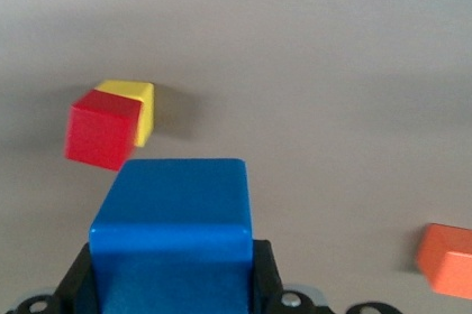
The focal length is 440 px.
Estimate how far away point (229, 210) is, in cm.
13.7
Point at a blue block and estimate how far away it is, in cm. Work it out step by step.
Location: (171, 230)
Opposite edges: (92, 257), (251, 257)
Span in pixels = 251 − 92 = 159 px
Actual span ≈ 4.8 cm
Depth = focal length × actual span ÷ span in pixels = 440 × 4.8 ÷ 159 = 13.3 cm
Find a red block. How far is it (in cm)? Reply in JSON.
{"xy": [103, 118], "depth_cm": 34.1}
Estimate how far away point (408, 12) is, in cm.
39.3
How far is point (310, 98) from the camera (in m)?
0.42
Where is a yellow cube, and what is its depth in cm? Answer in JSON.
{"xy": [141, 92], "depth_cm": 40.5}
